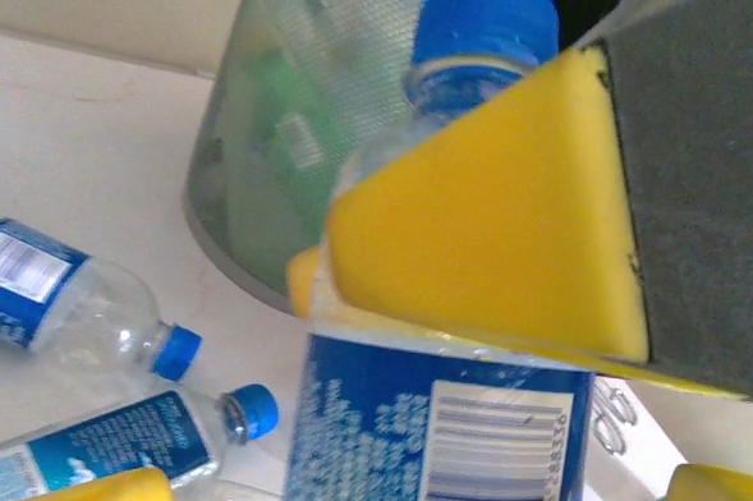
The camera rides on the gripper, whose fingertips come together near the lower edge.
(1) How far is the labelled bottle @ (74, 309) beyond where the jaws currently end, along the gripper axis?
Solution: 15.2 centimeters.
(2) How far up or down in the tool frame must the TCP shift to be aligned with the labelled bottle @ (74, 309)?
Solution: Go 3.7 centimeters down.
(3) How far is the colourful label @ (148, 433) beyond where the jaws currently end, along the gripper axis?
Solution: 10.8 centimeters.
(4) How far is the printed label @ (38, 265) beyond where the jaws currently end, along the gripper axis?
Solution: 15.6 centimeters.
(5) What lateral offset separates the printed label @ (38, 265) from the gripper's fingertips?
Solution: I'd say 18.3 centimeters to the left.
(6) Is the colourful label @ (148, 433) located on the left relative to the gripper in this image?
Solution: yep
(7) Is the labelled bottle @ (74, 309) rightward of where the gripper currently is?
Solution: nope
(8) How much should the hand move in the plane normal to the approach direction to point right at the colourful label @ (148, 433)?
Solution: You'd move 12.0 centimeters to the left and 7.8 centimeters down.
